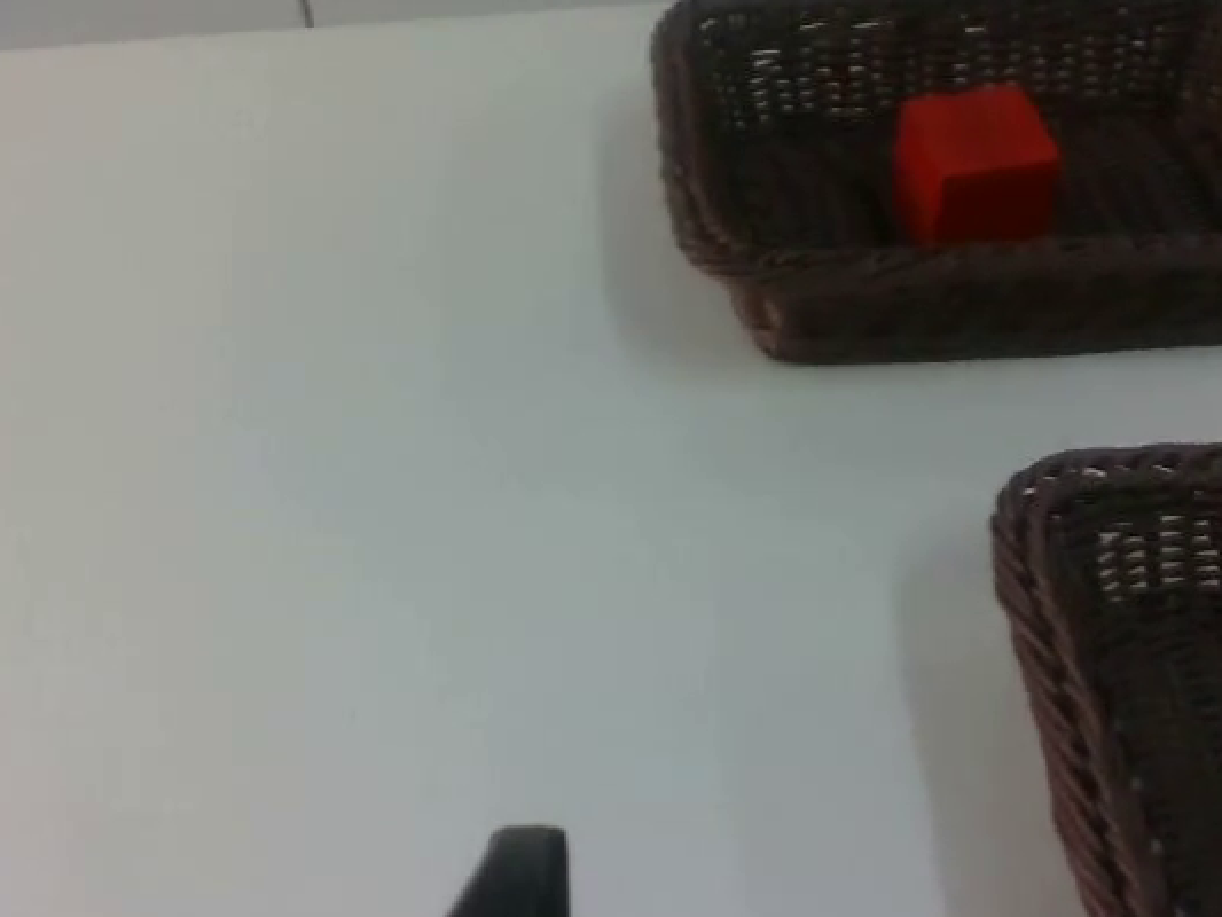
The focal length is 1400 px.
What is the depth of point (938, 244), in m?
0.560
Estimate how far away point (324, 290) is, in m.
0.608
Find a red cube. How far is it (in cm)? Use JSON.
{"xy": [970, 166], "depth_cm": 53.7}
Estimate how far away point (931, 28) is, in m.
0.620
